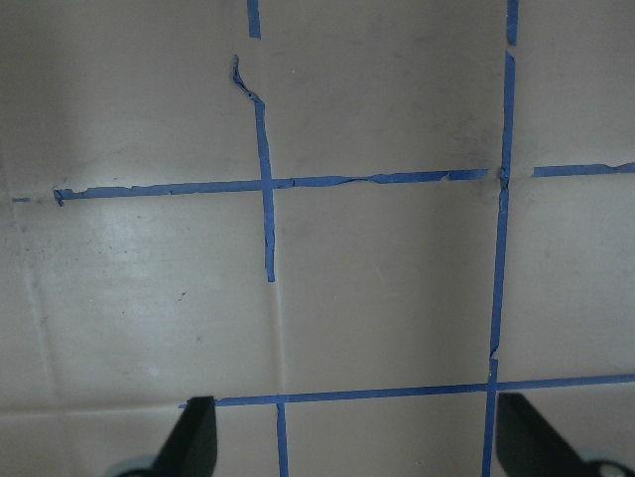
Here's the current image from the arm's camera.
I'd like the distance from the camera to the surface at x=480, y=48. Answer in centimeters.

42.9 cm.

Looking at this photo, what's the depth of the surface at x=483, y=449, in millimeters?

536 mm.

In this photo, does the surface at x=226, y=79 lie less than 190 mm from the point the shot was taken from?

No.

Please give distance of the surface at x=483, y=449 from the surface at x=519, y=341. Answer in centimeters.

14.1 cm.

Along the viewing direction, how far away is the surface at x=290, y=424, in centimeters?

52.0 cm.

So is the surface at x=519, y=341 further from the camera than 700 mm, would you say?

No.

